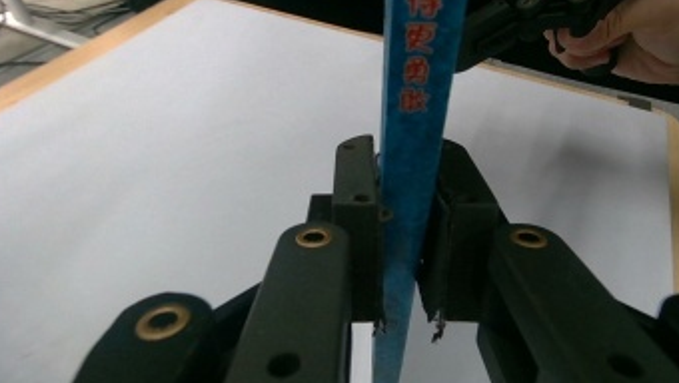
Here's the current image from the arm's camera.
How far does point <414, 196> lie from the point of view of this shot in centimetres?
It's about 8.7 centimetres away.
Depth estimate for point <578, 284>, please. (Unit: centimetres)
Approximately 6.4 centimetres.
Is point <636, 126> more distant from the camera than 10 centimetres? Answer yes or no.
Yes
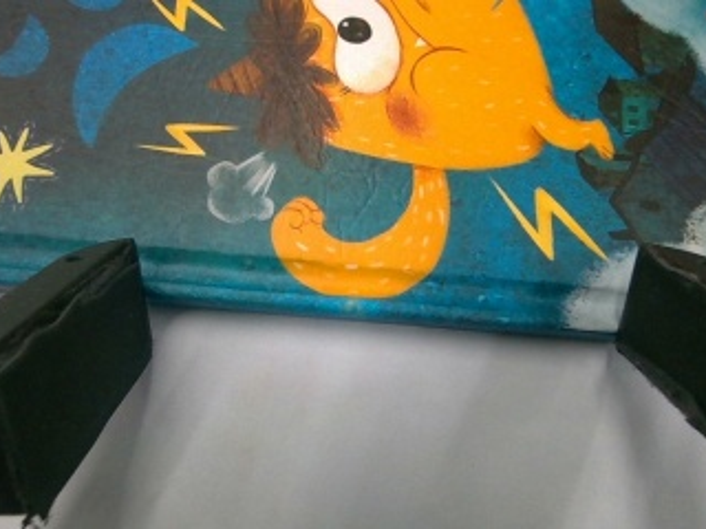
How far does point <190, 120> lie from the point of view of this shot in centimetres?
It's about 9.9 centimetres away.
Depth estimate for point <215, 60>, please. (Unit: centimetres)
Approximately 10.5 centimetres.
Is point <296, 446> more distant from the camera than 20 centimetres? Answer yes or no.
No
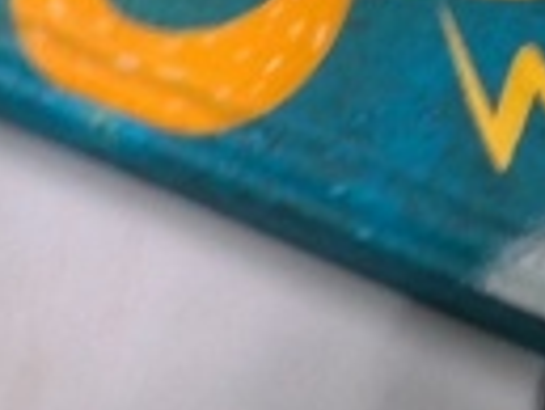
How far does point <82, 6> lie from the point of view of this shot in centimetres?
It's about 11.5 centimetres away.
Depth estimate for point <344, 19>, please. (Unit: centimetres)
Approximately 12.2 centimetres.
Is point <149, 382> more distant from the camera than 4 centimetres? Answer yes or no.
Yes
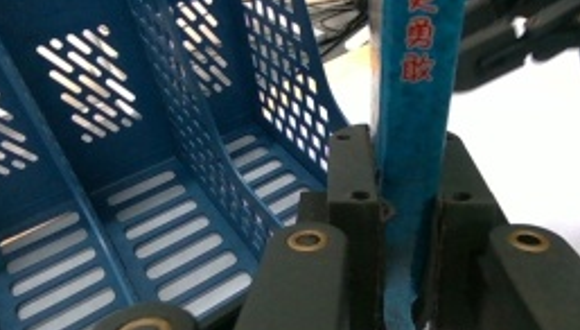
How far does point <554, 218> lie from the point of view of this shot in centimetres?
It's about 35.8 centimetres away.
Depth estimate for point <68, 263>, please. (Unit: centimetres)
Approximately 38.9 centimetres.
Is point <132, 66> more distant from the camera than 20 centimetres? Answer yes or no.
Yes
